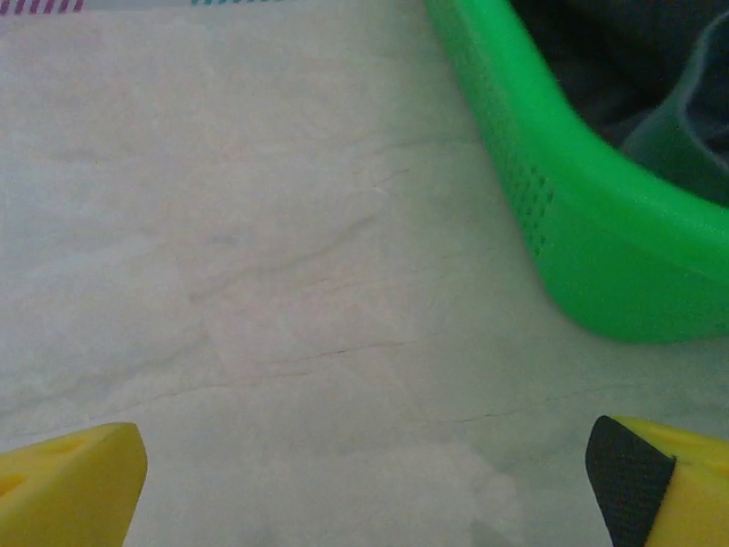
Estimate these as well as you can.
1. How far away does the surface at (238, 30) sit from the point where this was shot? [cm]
The camera is 33.7 cm from the surface at (238, 30).
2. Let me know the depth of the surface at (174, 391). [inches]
Its depth is about 6.8 in.
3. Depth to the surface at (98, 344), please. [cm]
I'd estimate 18.6 cm.
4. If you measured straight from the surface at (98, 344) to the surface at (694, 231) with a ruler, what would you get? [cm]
20.6 cm
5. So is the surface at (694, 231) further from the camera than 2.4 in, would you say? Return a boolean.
True
